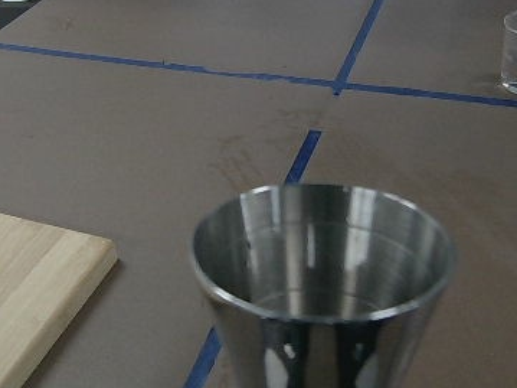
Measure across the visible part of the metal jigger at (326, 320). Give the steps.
Actual span ≈ 5.0 cm
Edges: (215, 320), (428, 320)
Span in pixels = 428 - 215 = 213 px
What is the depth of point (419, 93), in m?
0.571
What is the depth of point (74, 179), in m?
0.512
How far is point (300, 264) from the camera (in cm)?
19.2
